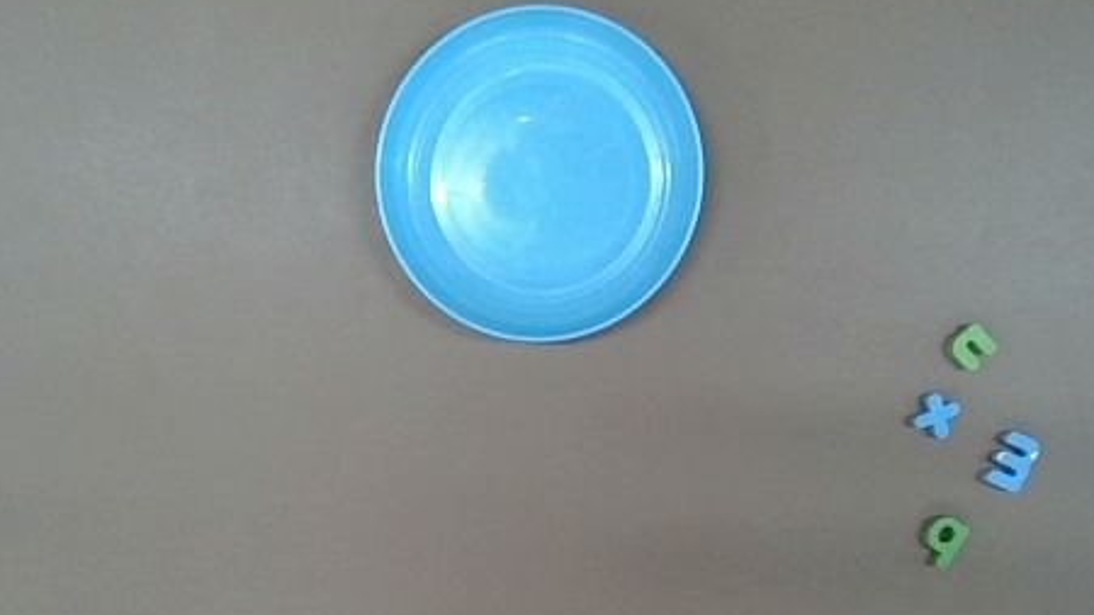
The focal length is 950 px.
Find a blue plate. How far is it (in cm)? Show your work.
Position in the image: (540, 166)
Opposite edges: (538, 6), (538, 341)
Size in pixels = 341 - 6 = 335 px
Actual size: about 19.9 cm
Distance from the camera = focal length * actual size / size in pixels = 950 * 19.9 / 335 = 56.4 cm
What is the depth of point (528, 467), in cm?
62.8
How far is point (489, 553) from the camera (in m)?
0.64
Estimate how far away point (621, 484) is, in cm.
62.8
